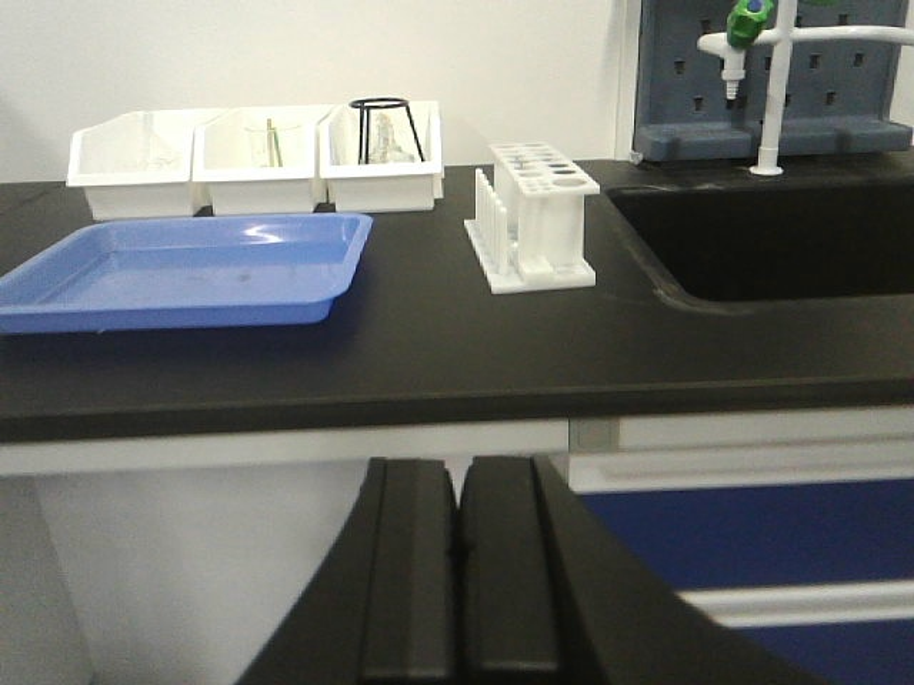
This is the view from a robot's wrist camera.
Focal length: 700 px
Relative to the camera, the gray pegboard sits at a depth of 112.4 cm.
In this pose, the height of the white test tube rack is 9.7 cm.
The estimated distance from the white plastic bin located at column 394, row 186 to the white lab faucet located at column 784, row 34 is 56.4 cm.
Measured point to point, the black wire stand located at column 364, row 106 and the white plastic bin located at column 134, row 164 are 36.5 cm apart.
